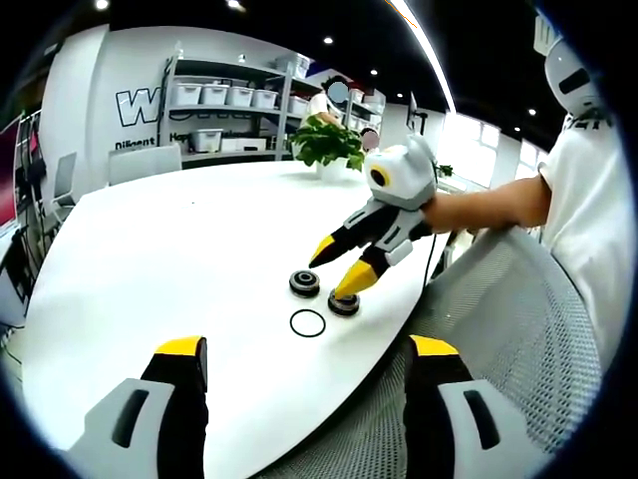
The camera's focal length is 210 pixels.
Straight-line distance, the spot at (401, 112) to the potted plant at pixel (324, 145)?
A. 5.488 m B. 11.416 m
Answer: A. 5.488 m
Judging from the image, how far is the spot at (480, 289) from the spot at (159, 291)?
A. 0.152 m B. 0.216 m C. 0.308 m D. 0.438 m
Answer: D. 0.438 m
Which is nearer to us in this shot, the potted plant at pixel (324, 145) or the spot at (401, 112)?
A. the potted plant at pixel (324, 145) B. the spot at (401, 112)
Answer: A. the potted plant at pixel (324, 145)
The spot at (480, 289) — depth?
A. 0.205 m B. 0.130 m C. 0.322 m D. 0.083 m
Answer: A. 0.205 m
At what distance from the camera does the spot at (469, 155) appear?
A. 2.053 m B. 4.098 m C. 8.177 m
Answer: B. 4.098 m
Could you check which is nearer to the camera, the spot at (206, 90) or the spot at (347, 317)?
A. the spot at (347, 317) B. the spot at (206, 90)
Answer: A. the spot at (347, 317)
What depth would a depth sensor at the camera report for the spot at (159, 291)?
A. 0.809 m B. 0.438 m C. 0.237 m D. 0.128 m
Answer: C. 0.237 m
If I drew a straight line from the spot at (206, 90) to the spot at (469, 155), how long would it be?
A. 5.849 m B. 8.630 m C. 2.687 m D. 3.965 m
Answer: A. 5.849 m
